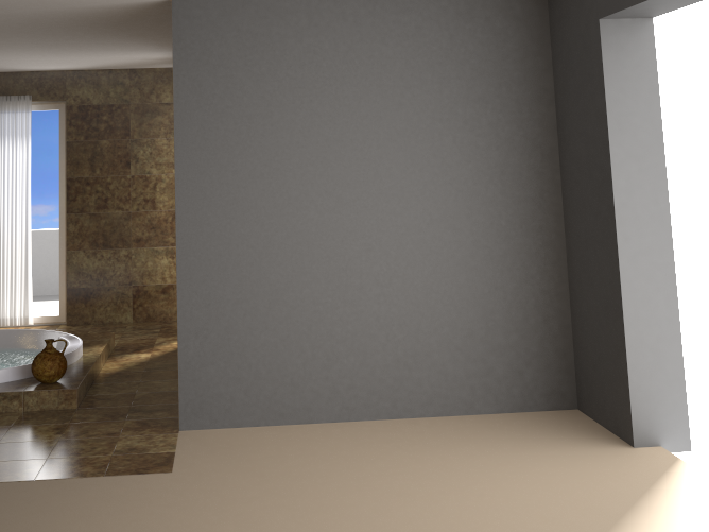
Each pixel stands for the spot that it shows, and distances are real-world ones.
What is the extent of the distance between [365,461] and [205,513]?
0.97m

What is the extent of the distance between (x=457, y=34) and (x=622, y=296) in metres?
1.77

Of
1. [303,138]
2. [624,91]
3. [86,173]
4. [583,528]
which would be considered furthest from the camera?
[86,173]

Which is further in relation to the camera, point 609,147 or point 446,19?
point 446,19

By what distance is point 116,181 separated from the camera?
906 centimetres

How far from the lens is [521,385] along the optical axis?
228 inches

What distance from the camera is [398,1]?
5.47 m

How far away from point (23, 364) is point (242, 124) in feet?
9.38

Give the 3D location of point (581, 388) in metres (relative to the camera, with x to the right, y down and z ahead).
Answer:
(1.31, 0.67, 5.77)

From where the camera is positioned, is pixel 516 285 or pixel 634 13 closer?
pixel 634 13

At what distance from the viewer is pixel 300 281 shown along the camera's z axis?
219 inches

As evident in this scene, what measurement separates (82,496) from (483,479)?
186 centimetres

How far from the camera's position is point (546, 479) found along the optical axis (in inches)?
184

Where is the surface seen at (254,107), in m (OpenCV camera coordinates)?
(-0.59, -0.92, 5.41)

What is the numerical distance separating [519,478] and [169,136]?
555 centimetres

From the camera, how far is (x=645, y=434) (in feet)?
16.8

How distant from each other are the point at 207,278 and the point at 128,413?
42.1 inches

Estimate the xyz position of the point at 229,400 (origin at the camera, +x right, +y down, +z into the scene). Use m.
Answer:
(-0.72, 0.75, 5.57)

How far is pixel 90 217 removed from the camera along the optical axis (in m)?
9.06

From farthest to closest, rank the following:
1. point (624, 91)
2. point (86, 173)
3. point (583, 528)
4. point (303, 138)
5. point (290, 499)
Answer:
point (86, 173) > point (303, 138) > point (624, 91) > point (290, 499) > point (583, 528)

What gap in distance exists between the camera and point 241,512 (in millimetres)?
4319

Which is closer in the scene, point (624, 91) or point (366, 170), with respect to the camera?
point (624, 91)

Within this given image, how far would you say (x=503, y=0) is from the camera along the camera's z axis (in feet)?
18.2
